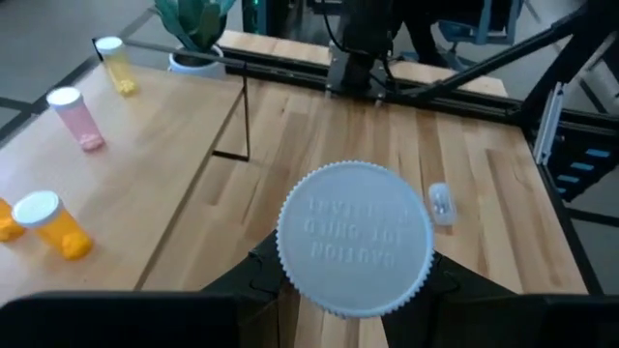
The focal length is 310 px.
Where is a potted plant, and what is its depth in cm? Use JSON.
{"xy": [194, 18], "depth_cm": 50.2}
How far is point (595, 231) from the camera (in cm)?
163.4
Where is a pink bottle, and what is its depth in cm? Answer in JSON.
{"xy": [65, 100], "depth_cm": 28.1}
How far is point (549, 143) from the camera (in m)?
0.607
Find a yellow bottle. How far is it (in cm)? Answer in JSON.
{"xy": [42, 214], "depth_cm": 20.9}
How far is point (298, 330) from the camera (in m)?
0.374
